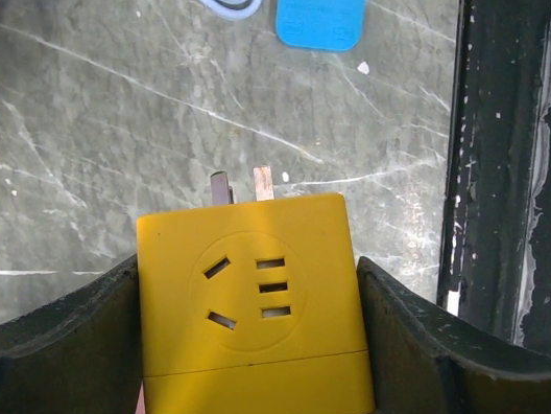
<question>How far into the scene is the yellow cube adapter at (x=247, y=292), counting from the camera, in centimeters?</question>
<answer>11.5 centimeters</answer>
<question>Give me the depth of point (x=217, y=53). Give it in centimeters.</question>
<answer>35.7 centimeters</answer>
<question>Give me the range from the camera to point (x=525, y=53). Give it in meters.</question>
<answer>0.356 meters</answer>
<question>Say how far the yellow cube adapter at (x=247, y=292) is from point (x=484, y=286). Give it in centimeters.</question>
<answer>33.5 centimeters</answer>
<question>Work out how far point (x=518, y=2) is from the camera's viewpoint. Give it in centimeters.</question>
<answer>34.9 centimeters</answer>
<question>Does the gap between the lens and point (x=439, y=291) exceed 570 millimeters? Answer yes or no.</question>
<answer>No</answer>
